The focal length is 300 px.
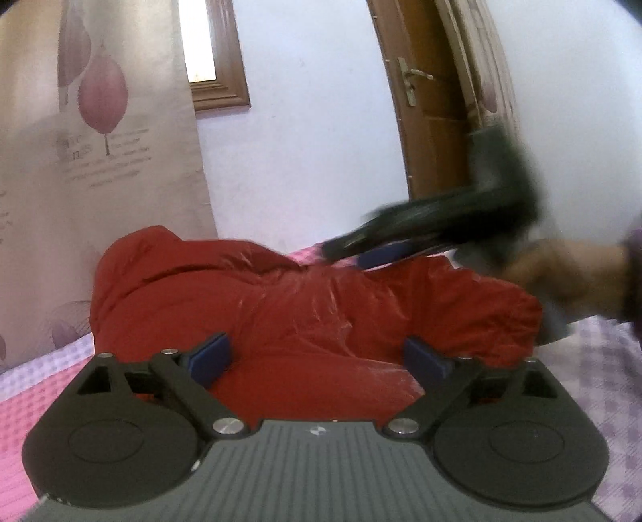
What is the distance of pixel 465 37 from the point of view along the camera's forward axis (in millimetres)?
850

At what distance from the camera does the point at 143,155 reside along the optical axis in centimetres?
40.0

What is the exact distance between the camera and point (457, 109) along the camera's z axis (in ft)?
3.370

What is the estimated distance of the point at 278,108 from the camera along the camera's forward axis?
22.69 inches

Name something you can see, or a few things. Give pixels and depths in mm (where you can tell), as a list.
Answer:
- curtain (120,169): 376 mm
- red jacket (305,313)
- bed (48,402)

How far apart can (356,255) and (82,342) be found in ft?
1.537

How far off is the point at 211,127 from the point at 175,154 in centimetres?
9.6

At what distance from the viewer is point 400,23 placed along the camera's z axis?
783 millimetres

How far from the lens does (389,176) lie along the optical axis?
822mm

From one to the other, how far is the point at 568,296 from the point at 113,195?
0.561m

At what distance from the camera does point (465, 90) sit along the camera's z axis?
3.191 ft

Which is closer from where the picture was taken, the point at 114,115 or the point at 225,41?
the point at 114,115

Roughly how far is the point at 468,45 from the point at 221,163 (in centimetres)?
112.2

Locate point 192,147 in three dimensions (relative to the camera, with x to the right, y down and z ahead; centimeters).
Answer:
(-21.9, -21.0, 46.6)

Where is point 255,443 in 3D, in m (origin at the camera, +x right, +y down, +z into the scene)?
(-0.013, 0.037, 0.054)

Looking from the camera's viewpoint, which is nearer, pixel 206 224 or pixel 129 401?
pixel 129 401

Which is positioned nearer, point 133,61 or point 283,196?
point 133,61

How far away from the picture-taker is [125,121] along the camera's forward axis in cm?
35.9
